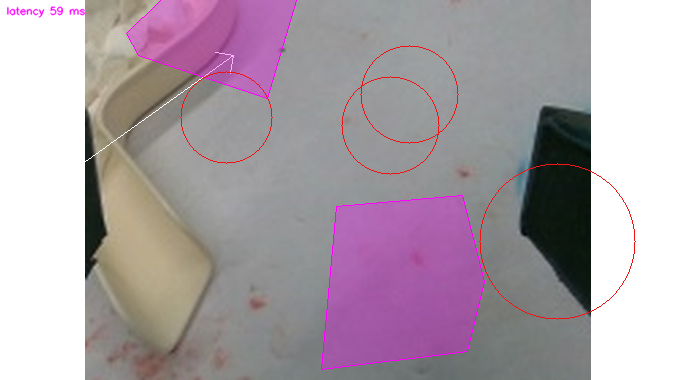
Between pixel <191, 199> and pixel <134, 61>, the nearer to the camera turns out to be pixel <191, 199>.
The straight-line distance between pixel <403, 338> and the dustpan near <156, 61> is 0.12 m.
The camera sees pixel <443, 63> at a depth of 0.19 m.
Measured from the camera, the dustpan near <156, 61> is 0.20 m away.
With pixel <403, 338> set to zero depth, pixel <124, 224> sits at 0.04 m.
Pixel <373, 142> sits 0.18 m from the camera.
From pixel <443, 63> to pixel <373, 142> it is 0.04 m.
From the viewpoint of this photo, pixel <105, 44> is 0.21 m away.
